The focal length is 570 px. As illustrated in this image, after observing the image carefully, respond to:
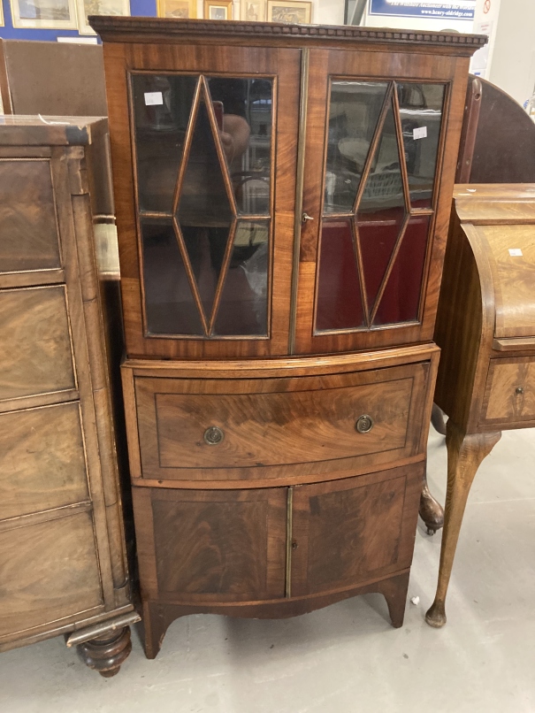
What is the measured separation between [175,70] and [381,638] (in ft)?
4.69

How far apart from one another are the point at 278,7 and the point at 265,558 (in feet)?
7.77

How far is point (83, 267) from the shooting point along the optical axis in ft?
3.43

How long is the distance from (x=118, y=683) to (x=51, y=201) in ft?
3.74

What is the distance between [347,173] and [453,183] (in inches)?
9.5

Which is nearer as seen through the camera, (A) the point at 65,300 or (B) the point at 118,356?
(A) the point at 65,300

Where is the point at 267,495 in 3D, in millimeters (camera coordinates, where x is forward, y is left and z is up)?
(1298, 0, -316)

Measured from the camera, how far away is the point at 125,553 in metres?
1.32

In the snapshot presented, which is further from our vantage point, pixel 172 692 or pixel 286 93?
pixel 172 692

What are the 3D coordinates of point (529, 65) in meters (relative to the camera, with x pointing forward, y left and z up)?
(3.01, -1.37, 1.52)

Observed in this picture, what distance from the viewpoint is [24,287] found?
3.34 feet

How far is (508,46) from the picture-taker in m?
3.04

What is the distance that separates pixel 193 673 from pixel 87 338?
895mm

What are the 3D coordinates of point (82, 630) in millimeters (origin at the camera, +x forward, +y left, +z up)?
(1320, 426, -631)

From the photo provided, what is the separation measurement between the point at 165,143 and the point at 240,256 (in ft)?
0.81

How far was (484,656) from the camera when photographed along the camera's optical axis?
4.83 ft

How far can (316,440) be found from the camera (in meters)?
1.27

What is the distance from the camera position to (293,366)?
119 centimetres

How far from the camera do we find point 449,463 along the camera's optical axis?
1.44 meters

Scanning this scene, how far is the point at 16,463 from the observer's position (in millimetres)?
1125
